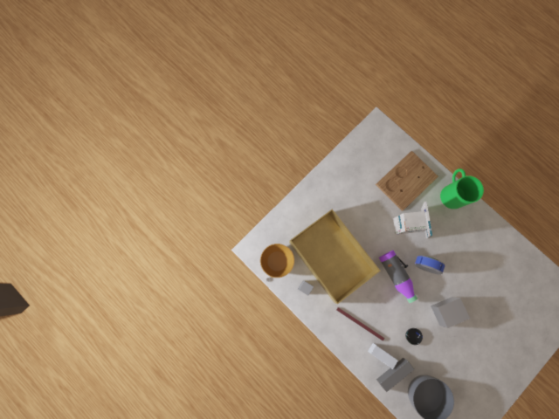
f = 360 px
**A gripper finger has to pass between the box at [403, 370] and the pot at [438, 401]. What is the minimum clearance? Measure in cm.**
about 3.2 centimetres

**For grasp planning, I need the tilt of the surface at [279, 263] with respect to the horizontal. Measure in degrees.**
about 1 degree

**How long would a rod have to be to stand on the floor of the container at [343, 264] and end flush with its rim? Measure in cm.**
about 7.1 centimetres

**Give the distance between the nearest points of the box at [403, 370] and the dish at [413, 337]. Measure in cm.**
about 4.8 centimetres

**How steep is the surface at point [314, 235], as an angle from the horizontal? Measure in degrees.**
about 0 degrees

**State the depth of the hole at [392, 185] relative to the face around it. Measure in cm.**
about 0.5 centimetres

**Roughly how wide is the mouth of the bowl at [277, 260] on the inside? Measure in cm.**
about 10.3 centimetres

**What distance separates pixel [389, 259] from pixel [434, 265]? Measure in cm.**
about 13.1 centimetres

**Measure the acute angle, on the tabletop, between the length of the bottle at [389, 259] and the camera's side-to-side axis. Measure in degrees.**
about 62 degrees

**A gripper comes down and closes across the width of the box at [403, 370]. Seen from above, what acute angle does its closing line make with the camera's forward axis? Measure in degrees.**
about 36 degrees

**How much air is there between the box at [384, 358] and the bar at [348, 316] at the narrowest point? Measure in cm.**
about 2.2 centimetres

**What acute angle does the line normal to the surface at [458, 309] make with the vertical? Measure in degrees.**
about 0 degrees

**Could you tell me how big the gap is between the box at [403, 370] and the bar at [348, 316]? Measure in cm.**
about 7.7 centimetres

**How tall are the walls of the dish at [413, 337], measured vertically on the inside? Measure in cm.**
about 1.3 centimetres

